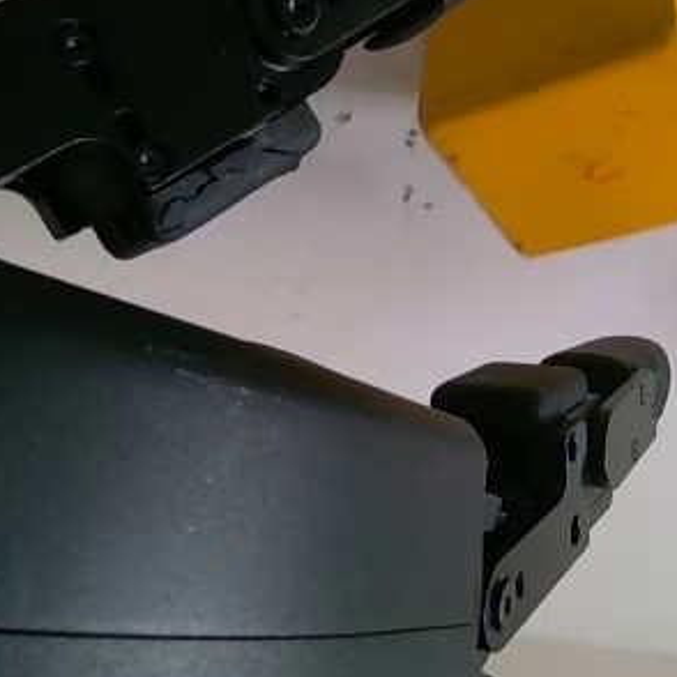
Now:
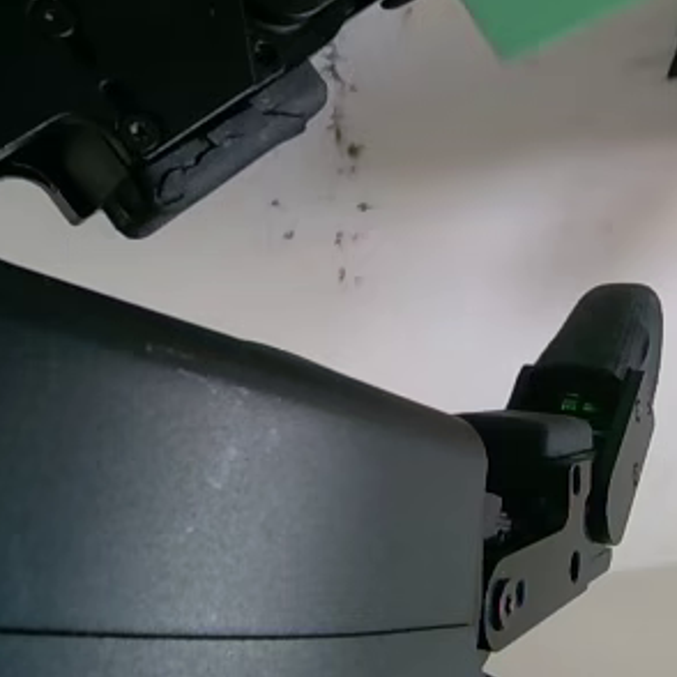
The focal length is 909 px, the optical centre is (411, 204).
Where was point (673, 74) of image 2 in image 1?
out of view
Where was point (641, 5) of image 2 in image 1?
out of view
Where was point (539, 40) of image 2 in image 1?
out of view
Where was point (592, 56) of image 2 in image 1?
out of view
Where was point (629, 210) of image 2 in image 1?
out of view
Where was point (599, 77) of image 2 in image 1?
out of view
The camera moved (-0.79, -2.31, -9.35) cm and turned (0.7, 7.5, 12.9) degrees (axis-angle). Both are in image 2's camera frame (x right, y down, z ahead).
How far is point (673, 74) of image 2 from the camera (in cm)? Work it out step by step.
Same point in image 1: out of view, so can't triangulate
Estimated depth: about 28.4 cm
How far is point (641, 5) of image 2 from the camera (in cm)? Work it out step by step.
Same point in image 1: out of view, so can't triangulate
Estimated depth: about 26.0 cm
